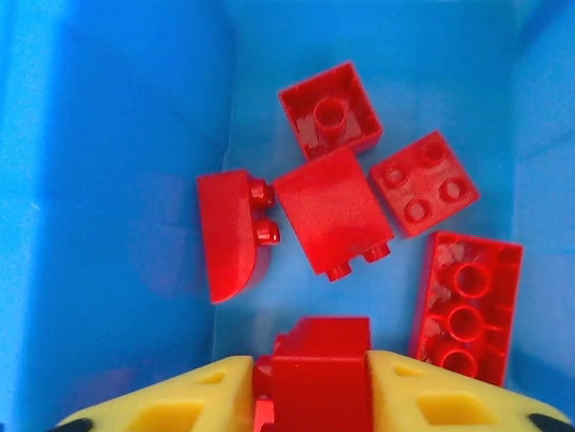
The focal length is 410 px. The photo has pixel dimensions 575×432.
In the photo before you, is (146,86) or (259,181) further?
(259,181)

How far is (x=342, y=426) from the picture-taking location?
84 millimetres

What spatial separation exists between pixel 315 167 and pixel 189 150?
4.5 cm

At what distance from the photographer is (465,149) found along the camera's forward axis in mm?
174

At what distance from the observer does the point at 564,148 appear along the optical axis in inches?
5.27

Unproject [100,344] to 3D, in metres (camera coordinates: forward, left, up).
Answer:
(0.101, 0.045, -0.031)

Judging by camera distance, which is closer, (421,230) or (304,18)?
(421,230)

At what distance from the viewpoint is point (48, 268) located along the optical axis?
8.2 centimetres

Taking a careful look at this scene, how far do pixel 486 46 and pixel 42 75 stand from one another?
0.172 metres

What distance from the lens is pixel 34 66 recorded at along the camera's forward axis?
3.21 inches

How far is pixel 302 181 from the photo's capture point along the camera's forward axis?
151mm

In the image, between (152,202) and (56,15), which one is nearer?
(56,15)

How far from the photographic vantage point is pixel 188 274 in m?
0.151

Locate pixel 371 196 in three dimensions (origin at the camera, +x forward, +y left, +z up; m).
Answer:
(0.147, -0.030, 0.007)

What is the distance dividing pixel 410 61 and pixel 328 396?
0.494 ft

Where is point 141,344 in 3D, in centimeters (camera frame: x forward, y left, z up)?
(12.0, 4.2, -3.7)

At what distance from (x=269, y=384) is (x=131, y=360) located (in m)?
0.045

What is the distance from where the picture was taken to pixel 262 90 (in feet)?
0.615

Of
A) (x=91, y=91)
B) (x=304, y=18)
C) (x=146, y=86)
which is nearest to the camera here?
(x=91, y=91)

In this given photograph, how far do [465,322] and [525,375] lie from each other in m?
0.030

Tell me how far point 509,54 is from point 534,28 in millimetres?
16

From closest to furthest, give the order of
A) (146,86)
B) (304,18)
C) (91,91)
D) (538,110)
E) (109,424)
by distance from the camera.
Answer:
(109,424), (91,91), (146,86), (538,110), (304,18)

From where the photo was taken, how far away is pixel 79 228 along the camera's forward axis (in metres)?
0.091
